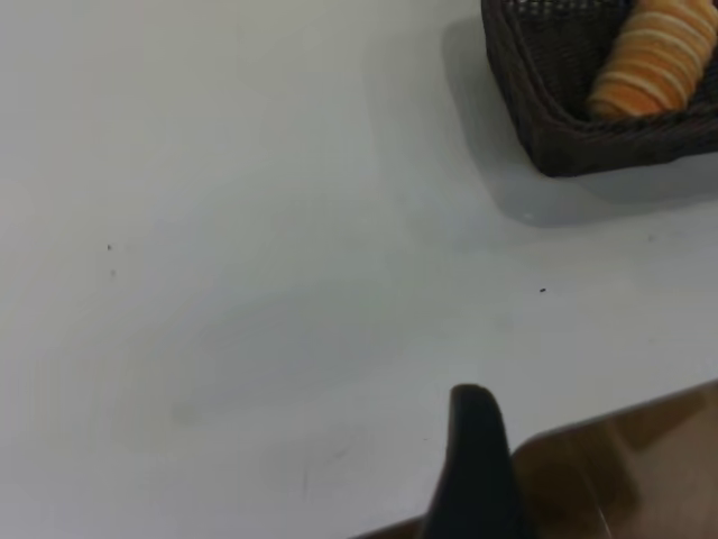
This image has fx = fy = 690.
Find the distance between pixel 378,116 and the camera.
0.523m.
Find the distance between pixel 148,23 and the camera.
0.561m.
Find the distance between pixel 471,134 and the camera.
0.515m.
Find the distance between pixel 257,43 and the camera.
0.552m.
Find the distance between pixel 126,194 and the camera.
0.494m.
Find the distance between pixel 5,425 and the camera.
0.426m.
